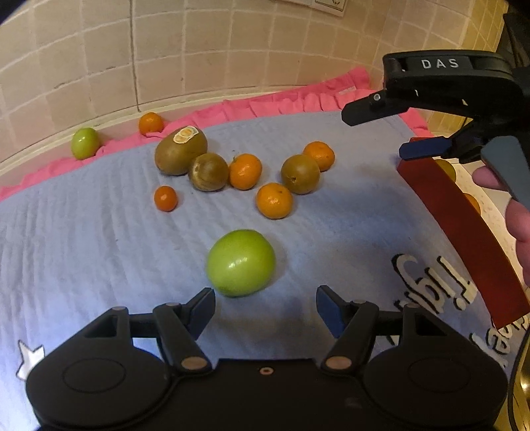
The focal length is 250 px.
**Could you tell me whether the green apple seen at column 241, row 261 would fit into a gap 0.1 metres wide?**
Yes.

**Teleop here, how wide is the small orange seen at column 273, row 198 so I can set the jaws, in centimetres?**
I'd estimate 3.7 centimetres.

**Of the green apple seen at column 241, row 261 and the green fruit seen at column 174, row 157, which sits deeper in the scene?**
The green fruit is further.

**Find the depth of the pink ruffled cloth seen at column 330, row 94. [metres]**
Depth: 0.451 metres.

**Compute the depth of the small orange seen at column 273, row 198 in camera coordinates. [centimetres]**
It's 23.6 centimetres away.

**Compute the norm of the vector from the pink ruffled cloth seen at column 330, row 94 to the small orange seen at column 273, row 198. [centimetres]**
About 35.7 centimetres, straight-line.

